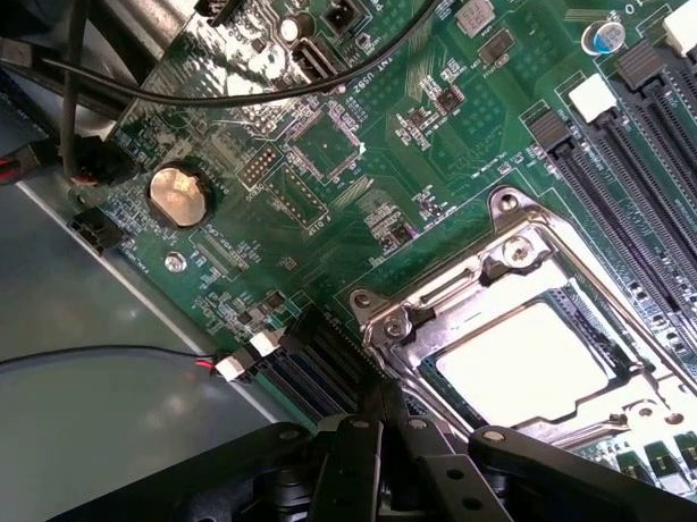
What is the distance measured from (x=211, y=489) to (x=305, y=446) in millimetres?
25

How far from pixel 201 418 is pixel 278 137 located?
4.05 inches

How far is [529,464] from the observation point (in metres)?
0.092

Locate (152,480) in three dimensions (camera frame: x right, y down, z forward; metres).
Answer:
(-0.038, 0.042, 0.084)

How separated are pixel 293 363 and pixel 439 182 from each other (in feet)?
0.285

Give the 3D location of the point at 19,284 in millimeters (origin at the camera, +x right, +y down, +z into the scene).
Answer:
(-103, 7, 138)

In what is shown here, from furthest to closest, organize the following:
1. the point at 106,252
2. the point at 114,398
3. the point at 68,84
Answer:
1. the point at 106,252
2. the point at 114,398
3. the point at 68,84

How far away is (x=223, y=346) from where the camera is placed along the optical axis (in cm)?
18.1

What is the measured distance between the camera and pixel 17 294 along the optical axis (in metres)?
0.136

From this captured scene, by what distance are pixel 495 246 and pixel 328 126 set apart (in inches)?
2.38

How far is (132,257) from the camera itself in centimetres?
17.1

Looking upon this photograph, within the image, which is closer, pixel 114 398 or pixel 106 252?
pixel 114 398

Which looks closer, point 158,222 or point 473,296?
point 473,296

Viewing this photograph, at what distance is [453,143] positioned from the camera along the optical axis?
0.413ft

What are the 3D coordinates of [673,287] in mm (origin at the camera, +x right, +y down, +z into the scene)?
(93, 8, 127)

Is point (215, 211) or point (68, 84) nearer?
point (68, 84)

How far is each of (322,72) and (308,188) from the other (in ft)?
0.129

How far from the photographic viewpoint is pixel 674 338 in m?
0.135

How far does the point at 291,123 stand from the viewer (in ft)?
0.439

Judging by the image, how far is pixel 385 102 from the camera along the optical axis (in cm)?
12.5

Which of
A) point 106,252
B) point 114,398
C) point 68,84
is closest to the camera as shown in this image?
point 68,84

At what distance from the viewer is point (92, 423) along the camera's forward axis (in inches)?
5.20

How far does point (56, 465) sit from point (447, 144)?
0.461 feet
